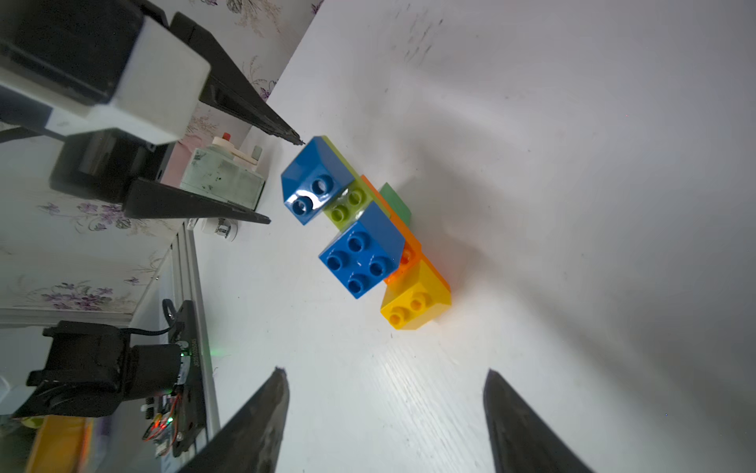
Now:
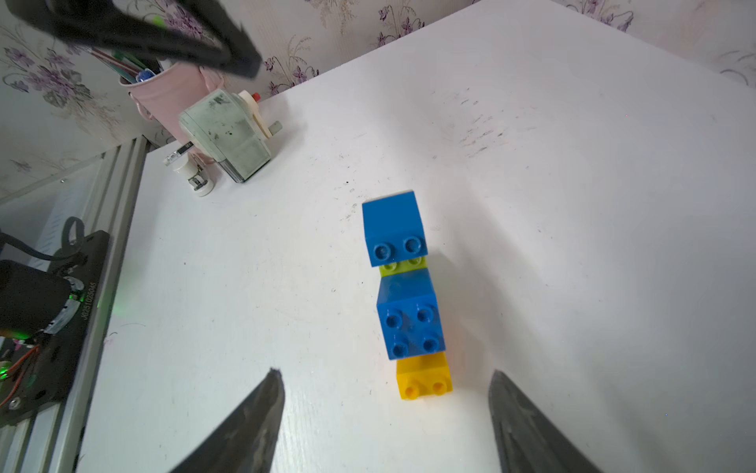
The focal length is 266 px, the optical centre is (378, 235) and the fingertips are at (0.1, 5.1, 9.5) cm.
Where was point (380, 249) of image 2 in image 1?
[297, 205]
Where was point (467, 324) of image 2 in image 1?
[454, 231]
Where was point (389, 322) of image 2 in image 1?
[333, 266]
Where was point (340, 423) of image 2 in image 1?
[376, 370]
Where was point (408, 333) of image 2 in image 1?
[355, 267]
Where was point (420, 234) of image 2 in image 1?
[327, 173]
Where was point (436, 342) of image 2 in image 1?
[379, 264]
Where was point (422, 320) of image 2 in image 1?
[358, 250]
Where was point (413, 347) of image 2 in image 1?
[364, 277]
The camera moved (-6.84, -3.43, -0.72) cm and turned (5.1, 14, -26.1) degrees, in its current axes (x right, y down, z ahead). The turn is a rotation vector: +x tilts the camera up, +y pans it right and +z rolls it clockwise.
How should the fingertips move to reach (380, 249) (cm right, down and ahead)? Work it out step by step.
In image 1: (297, 205)
Lens distortion: small
With the camera's turn undone = (297, 205) rotated by (-5.1, -14, 26.1) degrees = (242, 175)
Disparity in x = 242 - 380 = -138 px
Pixels from centre = 242 - 378 = -136 px
Depth = (focal length * move right - pixels from centre * move ahead) / disparity = (266 * (-6.84) - (-136) * (-0.72)) / (-138) = (-1819.44 - 97.92) / (-138) = -1917.36 / (-138) = 13.9 cm
Right of the camera = (x - centre x) * depth / focal length = (380 - 378) * 13.9 / 266 = 0.1 cm
Down from the camera = (y - centre y) * depth / focal length = (249 - 235) * 13.9 / 266 = 0.7 cm
Offset = (right, down, depth) - fingertips = (0.1, 0.7, 13.9) - (0.1, 5.1, 9.5) = (0.0, -4.4, 4.4) cm
Would the fingertips close on that exact spot? no
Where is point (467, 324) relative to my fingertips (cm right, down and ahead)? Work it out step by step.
In image 1: (454, 231)
Lens distortion: small
With the camera's turn undone = (454, 231) rotated by (-5.1, -14, 26.1) degrees = (378, 272)
Disparity in x = 378 - 467 = -89 px
Pixels from centre = 378 - 378 = 0 px
Depth = (focal length * move right - pixels from centre * move ahead) / disparity = (266 * (-6.84) - 0 * (-0.72)) / (-89) = (-1819.44 - 0) / (-89) = -1819.44 / (-89) = 20.4 cm
Right of the camera ≈ 6.8 cm
Down from the camera ≈ 6.4 cm
Offset = (right, down, depth) - fingertips = (6.8, 6.4, 20.4) - (0.1, 5.1, 9.5) = (6.7, 1.3, 10.9) cm
Would the fingertips close on that exact spot? no
